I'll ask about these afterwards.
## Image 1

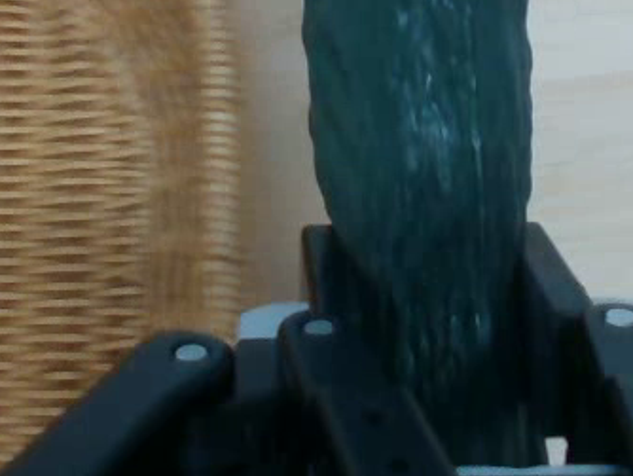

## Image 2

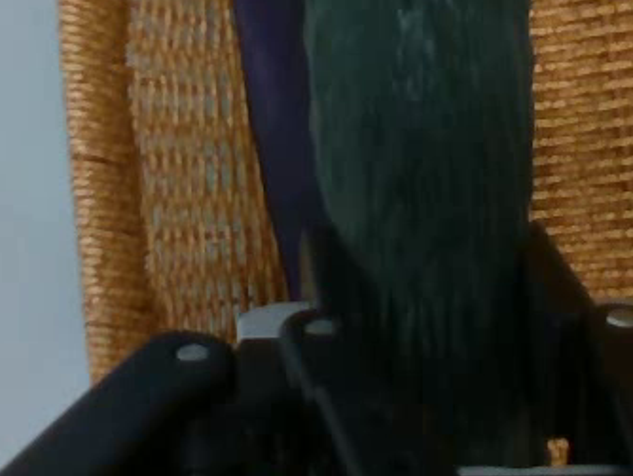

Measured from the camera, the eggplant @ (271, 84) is 28.1 cm away.
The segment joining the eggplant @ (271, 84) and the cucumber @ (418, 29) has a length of 11.9 cm.
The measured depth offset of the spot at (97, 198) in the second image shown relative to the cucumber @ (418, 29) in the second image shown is 11.3 cm.
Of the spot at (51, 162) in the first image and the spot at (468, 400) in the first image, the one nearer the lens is the spot at (468, 400) in the first image.
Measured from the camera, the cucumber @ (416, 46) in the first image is 17.3 cm away.
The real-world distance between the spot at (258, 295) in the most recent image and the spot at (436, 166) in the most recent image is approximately 12.7 cm.
